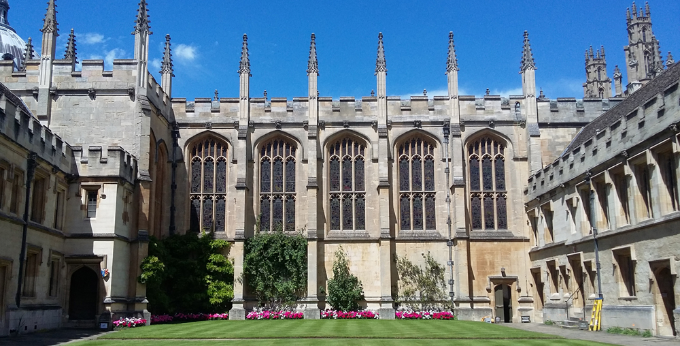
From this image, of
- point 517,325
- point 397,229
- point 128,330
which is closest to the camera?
point 128,330

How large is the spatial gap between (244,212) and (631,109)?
53.9ft

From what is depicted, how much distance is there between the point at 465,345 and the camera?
1416 cm

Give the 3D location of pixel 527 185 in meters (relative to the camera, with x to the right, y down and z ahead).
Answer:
(8.69, 0.58, 28.61)

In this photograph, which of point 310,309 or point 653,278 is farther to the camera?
point 310,309

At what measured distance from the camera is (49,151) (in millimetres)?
20578

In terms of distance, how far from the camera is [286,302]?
1072 inches

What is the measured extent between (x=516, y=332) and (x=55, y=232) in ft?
50.7

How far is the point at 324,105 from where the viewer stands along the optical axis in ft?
96.7

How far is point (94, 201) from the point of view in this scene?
888 inches

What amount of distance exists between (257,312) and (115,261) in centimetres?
725

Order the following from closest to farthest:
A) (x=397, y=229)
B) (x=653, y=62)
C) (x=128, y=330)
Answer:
(x=128, y=330)
(x=397, y=229)
(x=653, y=62)

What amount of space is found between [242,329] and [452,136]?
13.8 metres

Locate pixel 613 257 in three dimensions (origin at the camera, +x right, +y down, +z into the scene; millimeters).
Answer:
(8677, 2691, 19594)

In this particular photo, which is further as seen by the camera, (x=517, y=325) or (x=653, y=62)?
(x=653, y=62)

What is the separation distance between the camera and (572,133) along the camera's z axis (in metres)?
28.9

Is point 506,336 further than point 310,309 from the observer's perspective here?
No

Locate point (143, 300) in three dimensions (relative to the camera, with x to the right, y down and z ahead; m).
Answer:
(-7.40, 4.79, 23.27)

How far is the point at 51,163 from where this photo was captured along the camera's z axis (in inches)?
809

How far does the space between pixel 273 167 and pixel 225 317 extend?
723 cm

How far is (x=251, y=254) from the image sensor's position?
27359 millimetres

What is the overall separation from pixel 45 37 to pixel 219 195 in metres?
9.95

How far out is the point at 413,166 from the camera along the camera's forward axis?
2939 centimetres
